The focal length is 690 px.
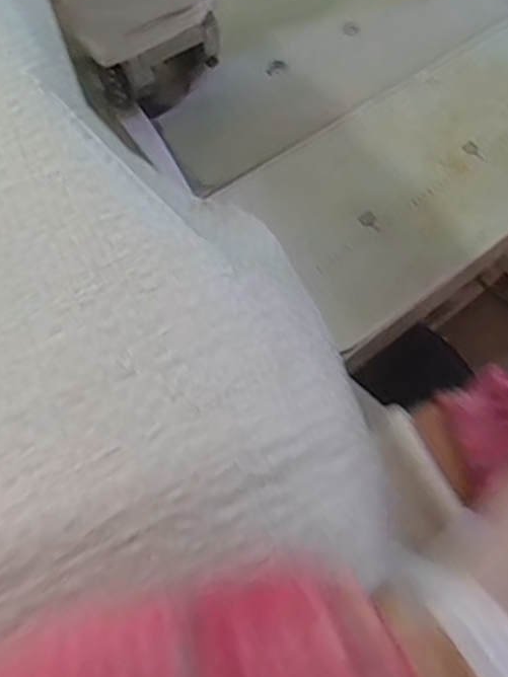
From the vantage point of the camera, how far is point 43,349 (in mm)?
170

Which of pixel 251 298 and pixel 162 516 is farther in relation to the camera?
pixel 251 298

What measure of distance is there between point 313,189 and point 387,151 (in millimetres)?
64

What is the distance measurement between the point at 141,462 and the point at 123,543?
0.62 inches

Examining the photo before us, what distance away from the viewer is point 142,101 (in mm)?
510

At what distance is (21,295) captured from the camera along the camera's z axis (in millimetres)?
173

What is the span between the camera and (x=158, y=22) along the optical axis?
0.431 metres

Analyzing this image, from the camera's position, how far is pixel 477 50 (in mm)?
501

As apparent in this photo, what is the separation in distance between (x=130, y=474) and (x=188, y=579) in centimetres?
2.4

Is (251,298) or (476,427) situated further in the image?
(476,427)

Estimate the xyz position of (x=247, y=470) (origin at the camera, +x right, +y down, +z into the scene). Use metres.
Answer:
(0.000, 0.028, 0.171)

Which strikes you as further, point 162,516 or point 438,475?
point 438,475

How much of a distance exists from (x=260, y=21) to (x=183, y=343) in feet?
1.520

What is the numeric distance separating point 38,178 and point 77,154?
0.012m

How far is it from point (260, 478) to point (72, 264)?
68mm

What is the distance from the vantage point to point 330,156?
1.569ft

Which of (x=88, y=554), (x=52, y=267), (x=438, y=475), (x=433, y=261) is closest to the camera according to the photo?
(x=88, y=554)

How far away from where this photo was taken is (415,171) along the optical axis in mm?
475

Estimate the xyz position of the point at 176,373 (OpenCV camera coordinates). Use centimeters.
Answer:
(-1.7, 0.7, 17.4)

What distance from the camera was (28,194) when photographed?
7.21 inches

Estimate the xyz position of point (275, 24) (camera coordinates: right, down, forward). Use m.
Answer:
(0.015, -0.265, 0.547)

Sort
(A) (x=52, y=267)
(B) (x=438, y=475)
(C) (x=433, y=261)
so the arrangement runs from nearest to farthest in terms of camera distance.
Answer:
(A) (x=52, y=267) → (B) (x=438, y=475) → (C) (x=433, y=261)

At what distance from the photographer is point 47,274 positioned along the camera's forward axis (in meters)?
0.176
